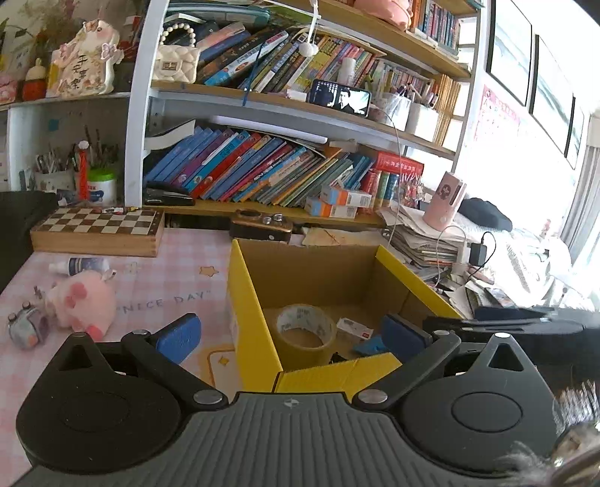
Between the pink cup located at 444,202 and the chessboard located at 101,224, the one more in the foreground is the chessboard.
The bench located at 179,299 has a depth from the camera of 399 mm.
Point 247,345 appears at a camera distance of 266 mm.
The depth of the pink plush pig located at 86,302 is 264 mm.
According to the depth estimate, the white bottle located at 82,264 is 365 mm from the camera.
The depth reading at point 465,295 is 538 mm.
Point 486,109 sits 1063 mm from the camera.
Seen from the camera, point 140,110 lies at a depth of 472 mm.
